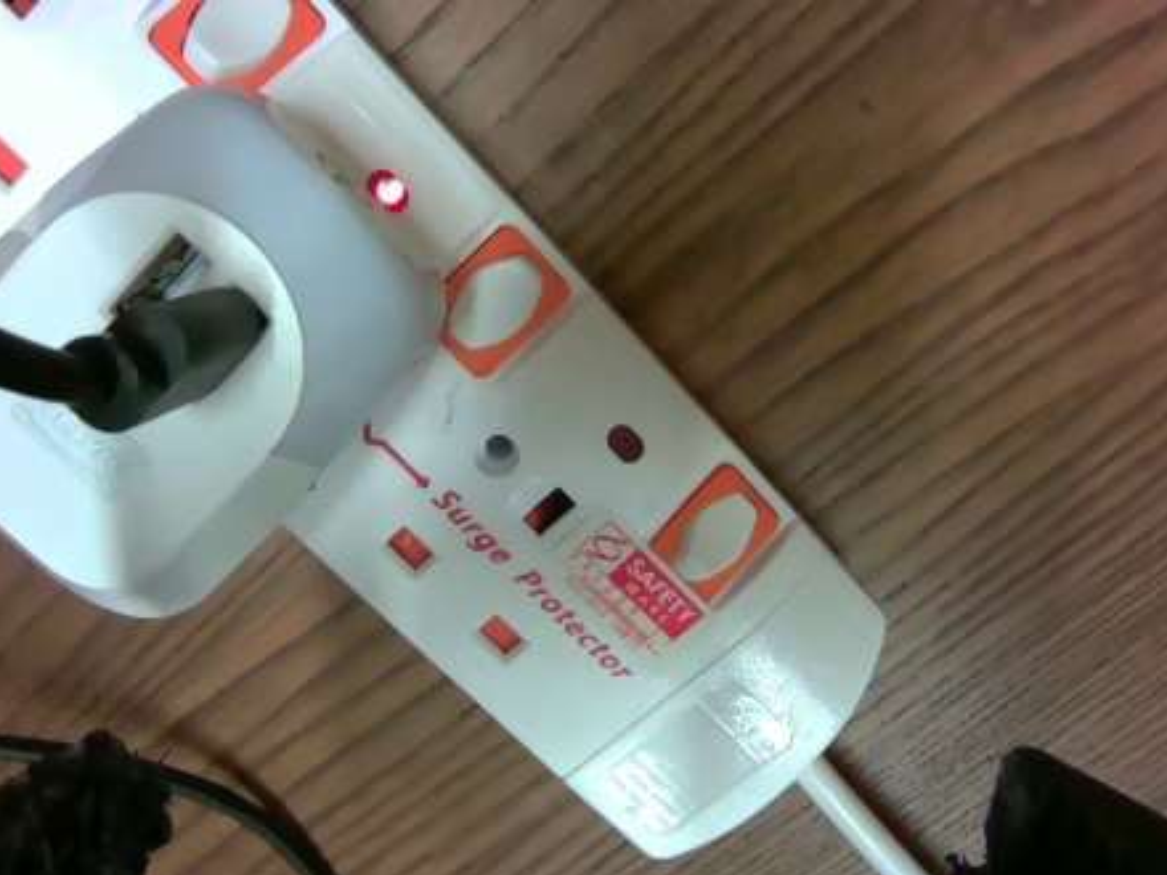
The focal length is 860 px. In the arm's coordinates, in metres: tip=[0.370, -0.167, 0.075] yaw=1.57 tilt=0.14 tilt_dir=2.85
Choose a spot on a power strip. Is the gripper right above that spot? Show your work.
Power strip: at (550, 521)
Where the gripper would land: (564, 581)
Offset right in the image ≈ -0.002 m
Offset up in the image ≈ 0.011 m
Image right, in the arm's axes = (cos(yaw), sin(yaw)) = (cos(1.57), sin(1.57)) = (0.001, 1.000)
Image up, in the arm's axes = (-sin(yaw), cos(yaw)) = (-1.000, 0.001)
Move = offset right × image right + offset up × image up = -0.002 × (0.001, 1.000) + 0.011 × (-1.000, 0.001) = (-0.011, -0.002) m
Target = tip + move = (0.370, -0.167) + (-0.011, -0.002) = (0.359, -0.169) m
Distance to move = √((-0.011)² + (-0.002)²) = 0.011 m
Lined up (within 0.02 m)? 0.011 < 0.02, so yes
